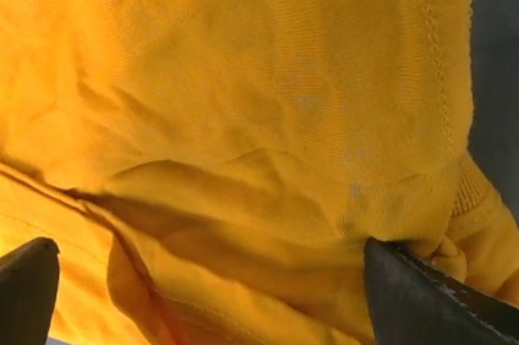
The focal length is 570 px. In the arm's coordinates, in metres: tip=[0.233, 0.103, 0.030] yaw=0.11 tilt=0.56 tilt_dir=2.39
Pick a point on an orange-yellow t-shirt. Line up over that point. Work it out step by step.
Orange-yellow t-shirt: at (168, 49)
Going straight down, the gripper lands at: (221, 235)
Offset right in the picture ~ -0.009 m
Offset up in the picture ~ 0.053 m
Picture right, in the arm's axes = (cos(yaw), sin(yaw)) = (cos(0.11), sin(0.11)) = (0.994, 0.110)
Picture up, in the arm's axes = (-sin(yaw), cos(yaw)) = (-0.110, 0.994)
Move = offset right * picture right + offset up * picture up = -0.009 * (0.994, 0.110) + 0.053 * (-0.110, 0.994) = (-0.015, 0.052) m
Target = tip + move = (0.233, 0.103) + (-0.015, 0.052) = (0.218, 0.155) m
Distance to move = sqrt((-0.015)**2 + 0.052**2) = 0.054 m
Lined up before the move (within 0.02 m)? 0.054 >= 0.02, so no
